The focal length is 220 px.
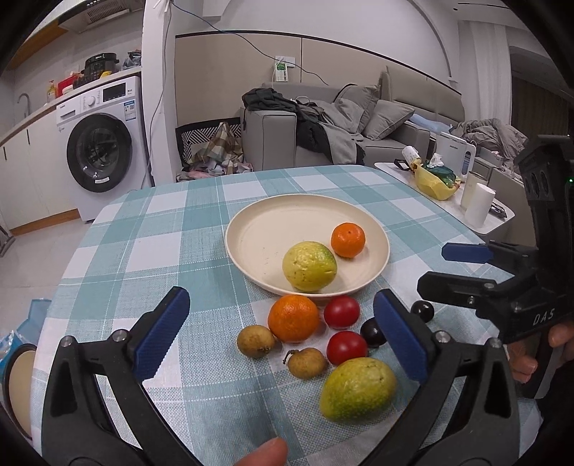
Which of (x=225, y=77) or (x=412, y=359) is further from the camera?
(x=225, y=77)

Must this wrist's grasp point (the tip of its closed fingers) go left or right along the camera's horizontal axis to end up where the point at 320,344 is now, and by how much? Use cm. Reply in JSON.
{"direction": "right", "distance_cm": 3.4}

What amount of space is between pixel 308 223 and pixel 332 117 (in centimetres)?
123.2

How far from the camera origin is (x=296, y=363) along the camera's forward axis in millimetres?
134

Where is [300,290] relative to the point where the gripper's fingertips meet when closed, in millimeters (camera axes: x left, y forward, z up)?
(-20, 79, -30)

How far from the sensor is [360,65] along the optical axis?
1631 mm

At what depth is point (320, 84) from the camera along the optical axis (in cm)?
163.9

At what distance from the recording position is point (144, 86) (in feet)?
2.82

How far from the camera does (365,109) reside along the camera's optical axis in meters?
1.36

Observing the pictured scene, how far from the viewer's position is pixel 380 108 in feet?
4.59

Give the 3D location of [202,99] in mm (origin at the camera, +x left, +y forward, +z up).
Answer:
(611, 1451, 985)

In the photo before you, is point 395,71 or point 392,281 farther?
point 395,71

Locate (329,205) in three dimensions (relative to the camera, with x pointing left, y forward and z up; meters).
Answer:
(-0.074, 0.332, 0.029)

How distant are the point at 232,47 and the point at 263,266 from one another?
180.3 cm

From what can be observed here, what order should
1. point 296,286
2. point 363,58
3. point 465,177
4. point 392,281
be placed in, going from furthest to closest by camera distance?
point 363,58, point 465,177, point 392,281, point 296,286

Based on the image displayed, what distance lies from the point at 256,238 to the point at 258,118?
3.151 ft

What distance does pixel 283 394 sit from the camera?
0.423 ft

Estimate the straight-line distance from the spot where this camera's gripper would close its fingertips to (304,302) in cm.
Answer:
4.5

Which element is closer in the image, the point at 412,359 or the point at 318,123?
the point at 412,359

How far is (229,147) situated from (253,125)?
0.47 meters

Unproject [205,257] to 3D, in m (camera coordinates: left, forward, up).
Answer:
(0.092, 0.257, -0.040)

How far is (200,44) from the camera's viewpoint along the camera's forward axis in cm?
118.3

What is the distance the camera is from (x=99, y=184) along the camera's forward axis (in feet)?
3.12

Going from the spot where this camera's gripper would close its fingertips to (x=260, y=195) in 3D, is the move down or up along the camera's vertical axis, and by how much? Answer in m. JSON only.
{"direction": "up", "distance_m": 0.089}

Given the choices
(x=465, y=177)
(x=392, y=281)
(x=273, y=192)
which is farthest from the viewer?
(x=465, y=177)

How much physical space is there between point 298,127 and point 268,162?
0.25 metres

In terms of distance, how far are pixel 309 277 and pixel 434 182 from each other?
2.176 ft
